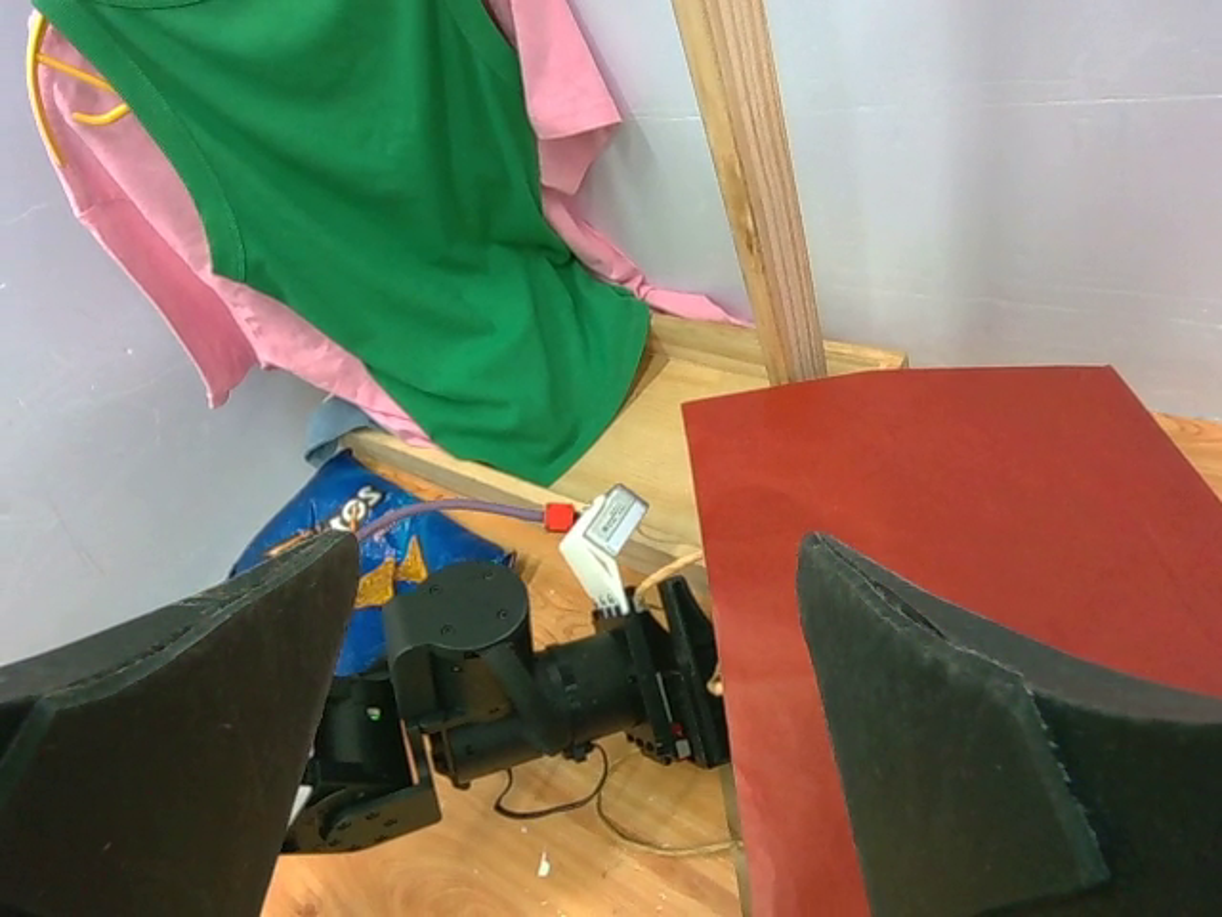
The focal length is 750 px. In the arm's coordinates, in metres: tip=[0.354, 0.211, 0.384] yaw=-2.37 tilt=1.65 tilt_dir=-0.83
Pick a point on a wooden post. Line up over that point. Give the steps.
Wooden post: pixel (728, 46)
Where the gripper would land: (746, 851)
Gap right in the picture ≈ 0.063 m (measured parallel to the ground, though from here the point appears left of the landing spot)
Gap up in the picture ≈ 0.272 m
Picture right, in the arm's axes = (cos(yaw), sin(yaw)) = (cos(-2.37), sin(-2.37)) = (-0.717, -0.697)
Picture up, in the arm's axes = (-sin(yaw), cos(yaw)) = (0.697, -0.717)
Move = gap right * picture right + gap up * picture up = 0.063 * (-0.717, -0.697) + 0.272 * (0.697, -0.717) = (0.144, -0.239) m
Target = tip + move = (0.354, 0.211) + (0.144, -0.239) = (0.498, -0.028) m
Distance to move = sqrt(0.144^2 + (-0.239)^2) = 0.279 m
Lined up before the move (within 0.02 m)? 0.279 >= 0.02, so no
